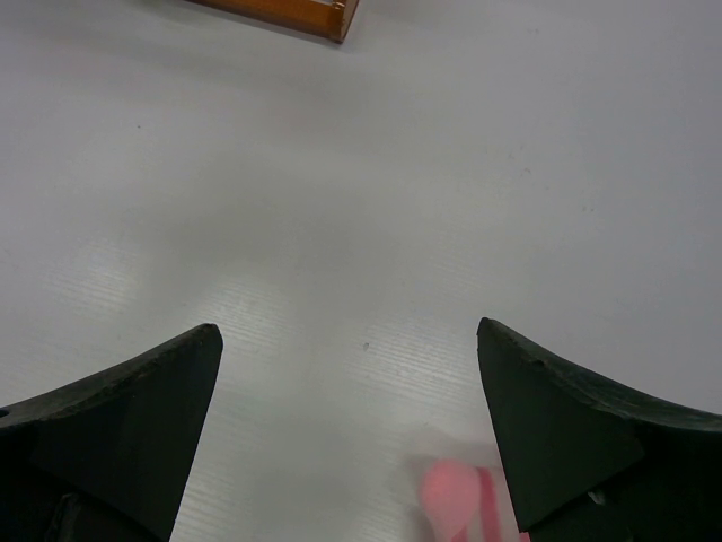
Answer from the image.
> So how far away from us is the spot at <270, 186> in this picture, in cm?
Approximately 35.6 cm.
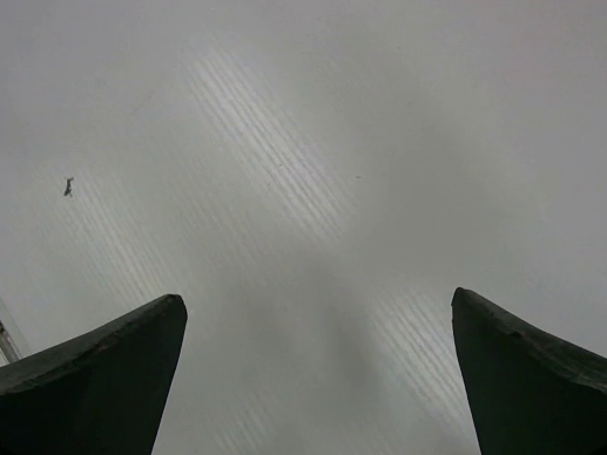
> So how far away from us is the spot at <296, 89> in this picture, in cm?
Approximately 31.0 cm.
